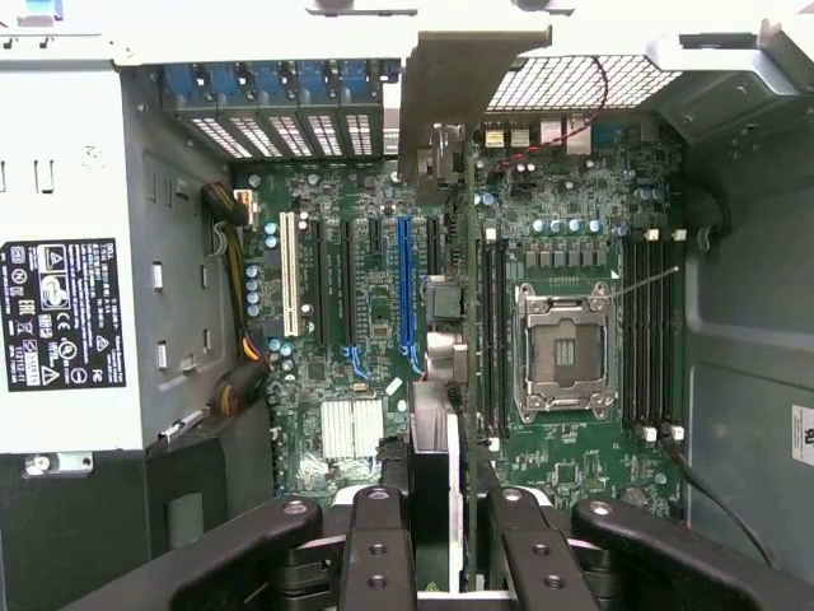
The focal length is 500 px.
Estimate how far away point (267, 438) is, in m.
0.34
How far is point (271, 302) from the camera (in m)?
0.36
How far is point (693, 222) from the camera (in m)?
0.36
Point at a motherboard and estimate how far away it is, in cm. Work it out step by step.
Position in the image: (360, 267)
Endpoints: (249, 318), (682, 318)
Apparent size = 682 - 249 = 433 px
Real size ≈ 31.7 cm
Distance = focal length × real size / apparent size = 500 × 31.7 / 433 = 36.6 cm
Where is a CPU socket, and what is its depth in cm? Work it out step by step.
Position in the image: (564, 334)
Endpoints: (563, 297), (565, 411)
Apparent size = √((565 - 563)² + (411 - 297)²) = 114 px
Real size ≈ 8.3 cm
Distance = focal length × real size / apparent size = 500 × 8.3 / 114 = 36.4 cm
